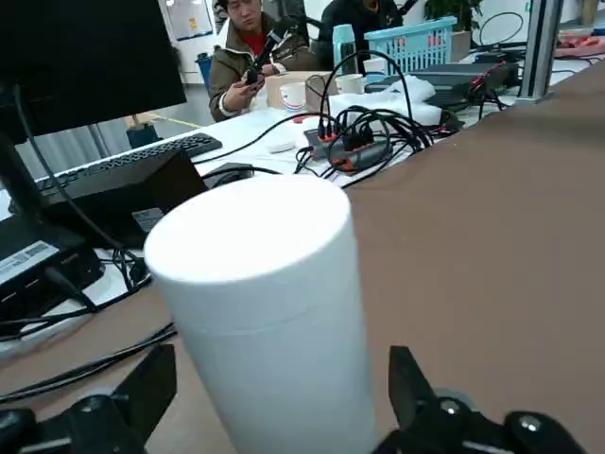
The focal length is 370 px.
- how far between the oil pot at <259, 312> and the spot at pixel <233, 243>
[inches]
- about 0.7 inches
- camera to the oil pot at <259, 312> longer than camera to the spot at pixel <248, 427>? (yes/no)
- no
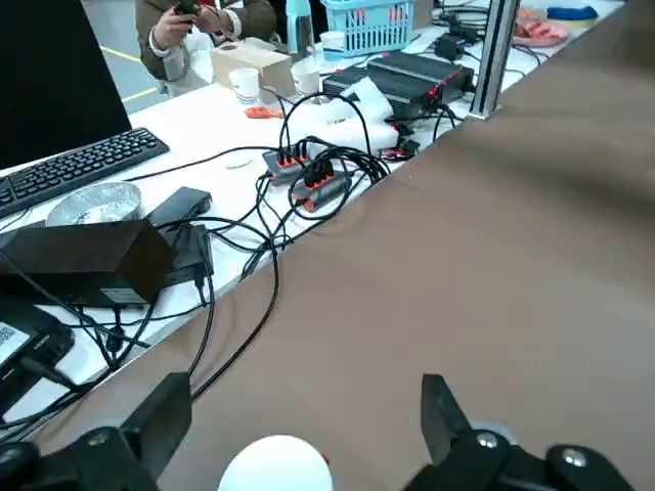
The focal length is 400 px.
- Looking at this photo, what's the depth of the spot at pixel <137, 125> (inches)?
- about 38.3 inches
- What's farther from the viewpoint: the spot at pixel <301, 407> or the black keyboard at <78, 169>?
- the black keyboard at <78, 169>
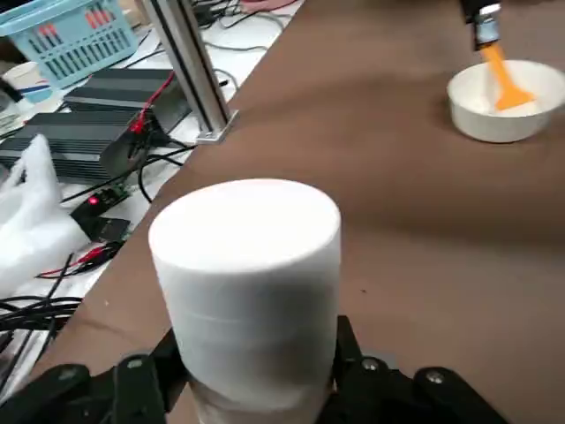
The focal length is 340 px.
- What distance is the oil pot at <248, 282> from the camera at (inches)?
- about 3.2 inches
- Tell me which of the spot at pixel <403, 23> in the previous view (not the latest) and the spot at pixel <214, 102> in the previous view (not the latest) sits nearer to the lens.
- the spot at pixel <214, 102> in the previous view (not the latest)
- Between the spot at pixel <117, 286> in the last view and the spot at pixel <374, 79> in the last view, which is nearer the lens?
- the spot at pixel <117, 286> in the last view
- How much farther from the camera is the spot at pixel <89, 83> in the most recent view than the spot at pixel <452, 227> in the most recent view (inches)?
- about 12.3 inches
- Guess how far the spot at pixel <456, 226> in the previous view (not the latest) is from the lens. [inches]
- about 23.8 inches
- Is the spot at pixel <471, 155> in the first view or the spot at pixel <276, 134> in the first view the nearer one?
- the spot at pixel <471, 155> in the first view
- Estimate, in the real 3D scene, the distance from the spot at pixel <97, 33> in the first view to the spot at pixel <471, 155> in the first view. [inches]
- about 23.5 inches
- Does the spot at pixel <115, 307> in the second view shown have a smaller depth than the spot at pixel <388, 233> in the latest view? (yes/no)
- no
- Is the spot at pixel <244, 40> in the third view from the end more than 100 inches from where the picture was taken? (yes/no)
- no
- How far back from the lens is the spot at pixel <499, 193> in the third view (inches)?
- about 14.0 inches
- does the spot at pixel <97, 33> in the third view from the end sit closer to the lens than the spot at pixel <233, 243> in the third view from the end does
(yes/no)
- no
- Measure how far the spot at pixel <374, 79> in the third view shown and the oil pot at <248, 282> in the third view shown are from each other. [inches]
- about 21.5 inches
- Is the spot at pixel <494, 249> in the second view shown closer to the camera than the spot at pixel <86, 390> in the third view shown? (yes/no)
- no
